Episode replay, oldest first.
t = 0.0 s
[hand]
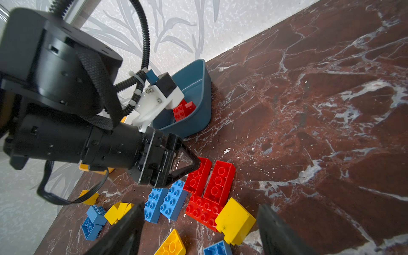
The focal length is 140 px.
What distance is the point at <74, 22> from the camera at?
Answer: about 58.2 cm
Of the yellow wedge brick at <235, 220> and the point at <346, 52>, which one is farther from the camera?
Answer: the point at <346, 52>
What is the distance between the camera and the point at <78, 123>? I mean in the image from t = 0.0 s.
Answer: about 14.8 cm
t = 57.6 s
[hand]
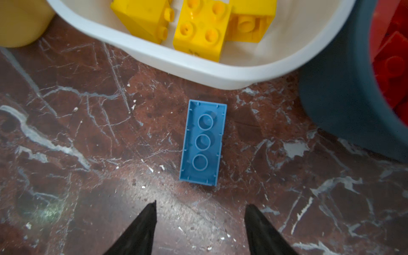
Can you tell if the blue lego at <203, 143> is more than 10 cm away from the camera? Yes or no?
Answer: yes
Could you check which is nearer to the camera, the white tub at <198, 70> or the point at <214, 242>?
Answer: the white tub at <198, 70>
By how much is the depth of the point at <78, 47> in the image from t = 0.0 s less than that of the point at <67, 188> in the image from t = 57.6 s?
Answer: 3.2 cm
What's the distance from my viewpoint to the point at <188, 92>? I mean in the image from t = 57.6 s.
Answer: about 13.4 cm
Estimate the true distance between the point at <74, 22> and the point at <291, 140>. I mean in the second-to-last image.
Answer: about 85.5 cm
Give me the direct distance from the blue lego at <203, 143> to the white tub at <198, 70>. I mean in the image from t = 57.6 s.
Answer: about 6.6 cm
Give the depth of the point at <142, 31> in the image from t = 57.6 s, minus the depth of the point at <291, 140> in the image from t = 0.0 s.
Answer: -11.0 cm
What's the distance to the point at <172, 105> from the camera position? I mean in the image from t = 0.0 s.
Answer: about 22.3 cm
